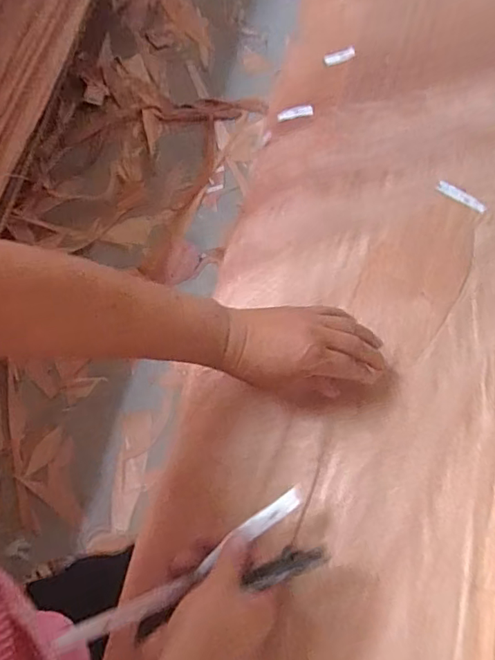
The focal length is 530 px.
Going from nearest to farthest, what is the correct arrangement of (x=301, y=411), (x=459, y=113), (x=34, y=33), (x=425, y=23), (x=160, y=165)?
1. (x=301, y=411)
2. (x=459, y=113)
3. (x=425, y=23)
4. (x=34, y=33)
5. (x=160, y=165)

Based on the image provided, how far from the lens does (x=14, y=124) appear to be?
45.70 inches

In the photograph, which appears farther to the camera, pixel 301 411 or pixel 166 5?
pixel 166 5

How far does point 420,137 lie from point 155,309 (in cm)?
39.3

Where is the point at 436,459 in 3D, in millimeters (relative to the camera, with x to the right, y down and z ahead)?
(164, 112, 455)

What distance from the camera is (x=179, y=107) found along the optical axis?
1.676m

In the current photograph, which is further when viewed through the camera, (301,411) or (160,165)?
(160,165)

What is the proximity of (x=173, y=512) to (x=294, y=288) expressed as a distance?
238mm

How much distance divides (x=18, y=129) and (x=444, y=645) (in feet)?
4.056

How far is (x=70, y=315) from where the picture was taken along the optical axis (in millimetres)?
343

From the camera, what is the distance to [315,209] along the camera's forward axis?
1.823ft

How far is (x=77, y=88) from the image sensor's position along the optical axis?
5.393ft

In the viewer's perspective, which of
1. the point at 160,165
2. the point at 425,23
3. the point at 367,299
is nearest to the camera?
the point at 367,299

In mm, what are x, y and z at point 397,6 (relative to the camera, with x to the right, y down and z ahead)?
(197, -423, 688)

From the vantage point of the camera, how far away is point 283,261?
0.533 meters

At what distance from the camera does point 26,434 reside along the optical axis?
4.114 feet

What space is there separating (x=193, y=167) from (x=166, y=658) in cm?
145.4

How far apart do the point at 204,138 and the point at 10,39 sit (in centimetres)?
64.6

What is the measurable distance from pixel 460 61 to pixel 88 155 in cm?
121.3

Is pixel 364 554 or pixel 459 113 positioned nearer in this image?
pixel 364 554

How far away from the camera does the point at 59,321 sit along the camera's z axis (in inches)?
13.50

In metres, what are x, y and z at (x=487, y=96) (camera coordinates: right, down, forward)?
(0.281, -0.274, 0.616)

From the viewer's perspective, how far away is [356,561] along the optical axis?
1.385 feet
